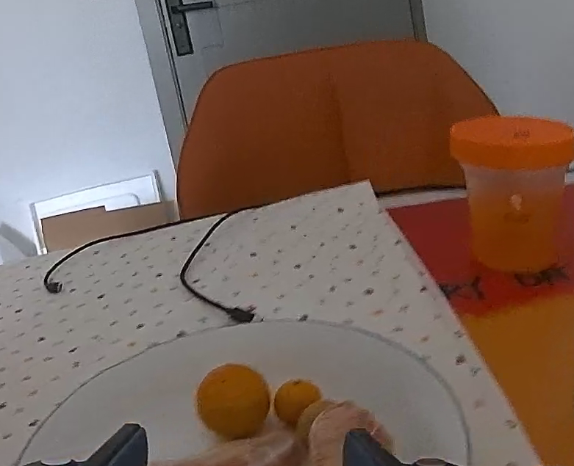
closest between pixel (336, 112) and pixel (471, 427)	pixel (471, 427)
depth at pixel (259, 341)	32 cm
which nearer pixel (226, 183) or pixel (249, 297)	pixel (249, 297)
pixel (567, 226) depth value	48 cm
